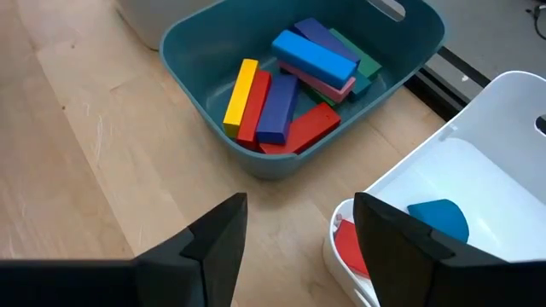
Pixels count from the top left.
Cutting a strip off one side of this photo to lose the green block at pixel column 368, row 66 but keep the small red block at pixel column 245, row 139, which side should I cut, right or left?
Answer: right
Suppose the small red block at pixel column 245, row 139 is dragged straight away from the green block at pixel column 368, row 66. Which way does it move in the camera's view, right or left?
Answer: left
